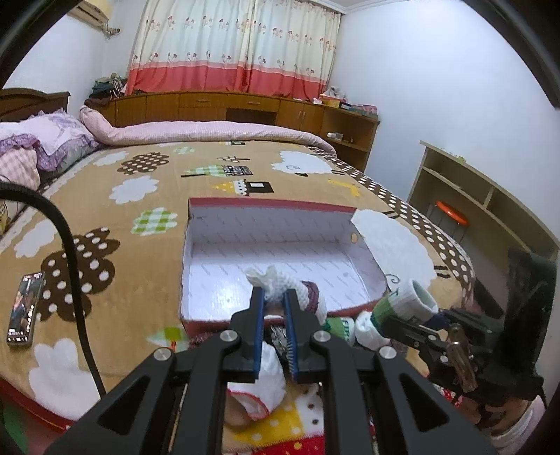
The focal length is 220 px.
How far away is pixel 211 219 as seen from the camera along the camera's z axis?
0.32m

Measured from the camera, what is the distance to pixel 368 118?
173.1cm

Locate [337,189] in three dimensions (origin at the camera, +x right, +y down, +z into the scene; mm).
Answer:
(227, -168, 688)

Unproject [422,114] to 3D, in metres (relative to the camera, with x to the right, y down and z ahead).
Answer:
(1.290, -1.063, 1.248)

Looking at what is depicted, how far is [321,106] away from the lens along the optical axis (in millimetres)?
2008

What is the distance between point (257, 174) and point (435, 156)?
1.25 m

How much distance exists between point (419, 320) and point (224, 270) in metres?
0.26

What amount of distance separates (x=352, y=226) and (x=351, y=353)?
13.10 inches

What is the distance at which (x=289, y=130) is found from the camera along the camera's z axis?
1226 mm

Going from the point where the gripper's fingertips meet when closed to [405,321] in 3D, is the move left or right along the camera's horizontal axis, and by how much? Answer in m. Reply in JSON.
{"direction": "right", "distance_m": 0.113}

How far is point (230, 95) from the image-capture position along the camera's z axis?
6.432 ft

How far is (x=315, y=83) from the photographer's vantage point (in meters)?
2.32

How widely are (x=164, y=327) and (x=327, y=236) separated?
0.31 m

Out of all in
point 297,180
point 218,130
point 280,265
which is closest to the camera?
point 280,265

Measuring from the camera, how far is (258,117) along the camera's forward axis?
2.23 m

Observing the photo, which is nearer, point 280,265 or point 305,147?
point 280,265

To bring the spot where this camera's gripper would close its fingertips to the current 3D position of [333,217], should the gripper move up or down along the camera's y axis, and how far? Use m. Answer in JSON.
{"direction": "up", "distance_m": 0.073}

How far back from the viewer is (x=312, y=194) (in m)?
0.62

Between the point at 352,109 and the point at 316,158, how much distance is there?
1.46 m

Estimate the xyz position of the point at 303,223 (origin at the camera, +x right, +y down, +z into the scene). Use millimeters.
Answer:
(55, -27, 361)

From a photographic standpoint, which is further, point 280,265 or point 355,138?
point 355,138

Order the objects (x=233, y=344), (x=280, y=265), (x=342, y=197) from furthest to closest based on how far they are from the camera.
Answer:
(x=342, y=197), (x=280, y=265), (x=233, y=344)

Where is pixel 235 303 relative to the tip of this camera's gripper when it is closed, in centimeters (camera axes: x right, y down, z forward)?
(-4.8, 5.2, 14.6)

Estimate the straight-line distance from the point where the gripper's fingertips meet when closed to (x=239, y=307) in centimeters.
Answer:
16.0

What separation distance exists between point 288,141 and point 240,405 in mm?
1330

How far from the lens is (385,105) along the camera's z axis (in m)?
1.61
